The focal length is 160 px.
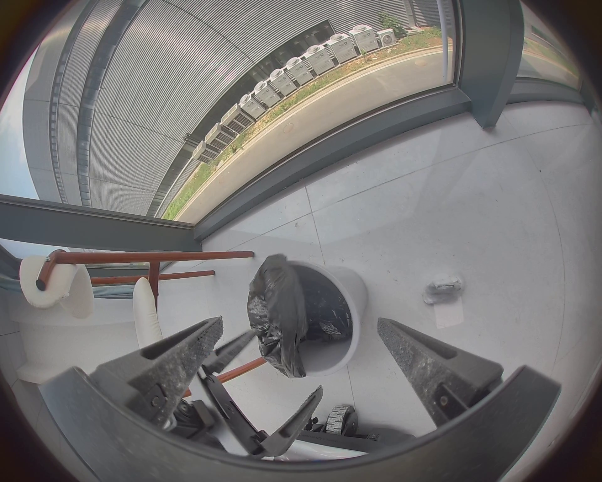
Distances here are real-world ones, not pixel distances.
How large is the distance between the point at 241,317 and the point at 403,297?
2.233 ft

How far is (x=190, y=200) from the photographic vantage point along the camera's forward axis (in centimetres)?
68.9

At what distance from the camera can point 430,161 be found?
0.358m

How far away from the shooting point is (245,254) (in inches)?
24.97

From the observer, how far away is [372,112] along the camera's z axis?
0.400 metres

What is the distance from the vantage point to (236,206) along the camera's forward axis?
70.8cm

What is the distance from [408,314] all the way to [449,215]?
28.8 cm

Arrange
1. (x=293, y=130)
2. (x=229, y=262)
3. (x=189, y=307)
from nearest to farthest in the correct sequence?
1. (x=293, y=130)
2. (x=229, y=262)
3. (x=189, y=307)

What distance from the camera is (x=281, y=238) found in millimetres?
613

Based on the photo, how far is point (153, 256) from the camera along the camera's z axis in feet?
1.128

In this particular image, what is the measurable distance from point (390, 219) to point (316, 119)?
37.2cm

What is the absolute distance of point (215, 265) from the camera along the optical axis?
0.842 meters

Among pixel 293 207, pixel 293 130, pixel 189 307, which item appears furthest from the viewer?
pixel 189 307

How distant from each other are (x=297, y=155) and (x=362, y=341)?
0.650 m

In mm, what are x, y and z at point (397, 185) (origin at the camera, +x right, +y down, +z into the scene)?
(281, -164, 410)

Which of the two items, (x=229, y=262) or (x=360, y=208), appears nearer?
(x=360, y=208)

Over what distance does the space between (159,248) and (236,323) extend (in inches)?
22.67

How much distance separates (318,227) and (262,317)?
0.332 metres

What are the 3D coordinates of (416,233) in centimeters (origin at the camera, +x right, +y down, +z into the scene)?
(31.3, -2.4, 37.7)

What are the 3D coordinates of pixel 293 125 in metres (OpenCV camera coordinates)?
(-0.020, -0.359, 0.435)

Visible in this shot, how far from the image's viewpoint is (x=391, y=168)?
16.56 inches

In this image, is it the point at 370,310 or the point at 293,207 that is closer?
the point at 370,310
